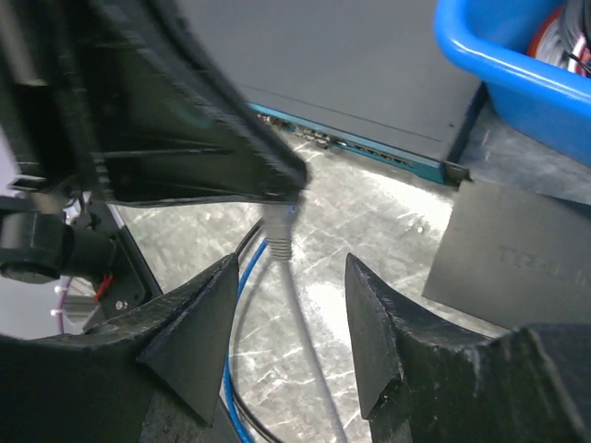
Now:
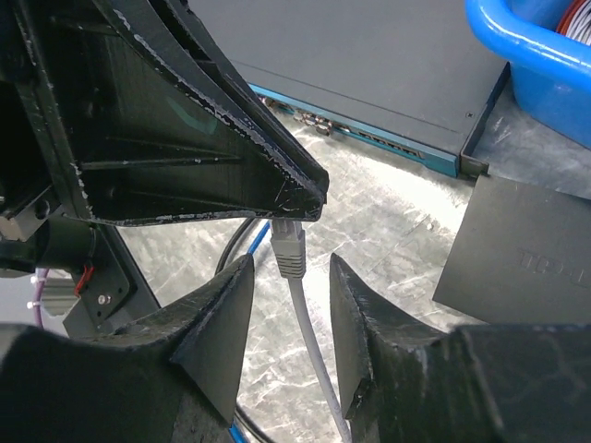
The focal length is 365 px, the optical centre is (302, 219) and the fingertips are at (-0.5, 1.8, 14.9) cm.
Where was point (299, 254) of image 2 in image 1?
[285, 237]
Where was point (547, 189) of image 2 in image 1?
[526, 191]
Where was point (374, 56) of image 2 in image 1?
[366, 77]
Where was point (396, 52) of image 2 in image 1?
[385, 72]
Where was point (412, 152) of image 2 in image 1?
[402, 162]
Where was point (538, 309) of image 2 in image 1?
[520, 302]
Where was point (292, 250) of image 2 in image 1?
[279, 234]
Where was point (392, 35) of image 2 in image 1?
[382, 58]
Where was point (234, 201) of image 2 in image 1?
[226, 187]
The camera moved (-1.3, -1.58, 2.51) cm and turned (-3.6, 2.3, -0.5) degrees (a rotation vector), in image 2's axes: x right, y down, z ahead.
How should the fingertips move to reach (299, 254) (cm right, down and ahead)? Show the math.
Match in image 1: (285, 237)
Lens distortion: small
Without the rotation = (285, 237) rotated by (3.6, -2.3, 0.5) degrees = (270, 214)
Disparity in y = 214 − 254 = -40 px
Pixels from centre = 214 − 219 = -5 px
Depth = (focal length × move down − pixels from centre × move ahead) / disparity = (365 × (-1.58) − (-5) × 2.51) / (-40) = (-576.7 − (-12.55)) / (-40) = -564.15 / (-40) = 14.1 cm
Right of the camera = (x − centre x) × depth / focal length = (299 − 302) × 14.1 / 365 = -0.1 cm
Down from the camera = (y − centre y) × depth / focal length = (254 − 219) × 14.1 / 365 = 1.4 cm
From the fingertips = (right, down, depth) − fingertips = (-0.1, 1.4, 14.1) − (-0.5, 1.8, 14.9) = (0.4, -0.4, -0.8) cm
Between the fingers? yes
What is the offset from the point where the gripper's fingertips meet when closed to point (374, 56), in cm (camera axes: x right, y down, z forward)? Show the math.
Match in image 1: (366, 77)
Lens distortion: small
Without the rotation = (366, 77) rotated by (3.6, -2.3, 0.5) degrees = (354, 51)
Disparity in x = 354 − 374 = -20 px
Pixels from centre = 354 − 302 = 52 px
Depth = (focal length × move right − pixels from centre × move ahead) / disparity = (365 × (-1.3) − 52 × 2.51) / (-20) = (-474.5 − 130.52) / (-20) = -605.02 / (-20) = 30.3 cm
Right of the camera = (x − centre x) × depth / focal length = (374 − 302) × 30.3 / 365 = 6.0 cm
Down from the camera = (y − centre y) × depth / focal length = (56 − 219) × 30.3 / 365 = -13.5 cm
From the fingertips = (right, down, depth) − fingertips = (6.0, -13.5, 30.3) − (-0.5, 1.8, 14.9) = (6.5, -15.3, 15.4) cm
Between the fingers? no
